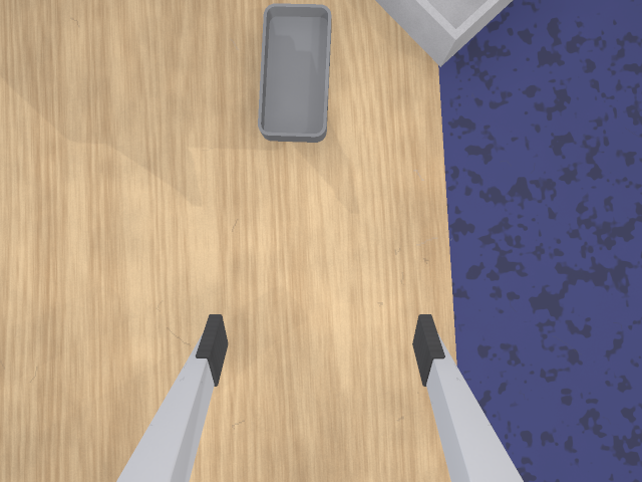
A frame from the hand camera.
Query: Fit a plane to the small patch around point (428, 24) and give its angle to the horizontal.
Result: 90°
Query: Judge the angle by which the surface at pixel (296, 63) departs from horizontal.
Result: 0°
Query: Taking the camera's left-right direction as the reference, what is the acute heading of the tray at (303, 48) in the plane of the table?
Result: 87°
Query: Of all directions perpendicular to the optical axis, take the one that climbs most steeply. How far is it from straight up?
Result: 87°
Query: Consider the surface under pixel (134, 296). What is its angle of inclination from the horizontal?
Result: 0°
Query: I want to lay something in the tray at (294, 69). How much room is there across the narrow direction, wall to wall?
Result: 1.3 inches
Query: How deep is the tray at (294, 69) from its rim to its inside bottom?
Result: 0.3 inches
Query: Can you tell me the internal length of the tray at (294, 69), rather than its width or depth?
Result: 2.6 inches
